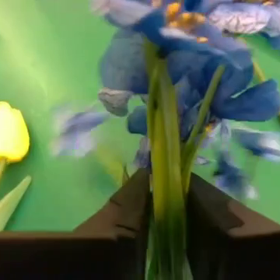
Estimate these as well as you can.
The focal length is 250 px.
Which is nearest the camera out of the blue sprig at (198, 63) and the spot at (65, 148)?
blue sprig at (198, 63)
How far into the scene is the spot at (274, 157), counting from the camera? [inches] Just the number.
7.0
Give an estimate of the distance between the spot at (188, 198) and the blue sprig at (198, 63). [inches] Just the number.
1.9
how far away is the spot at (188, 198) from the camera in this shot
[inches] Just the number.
3.3
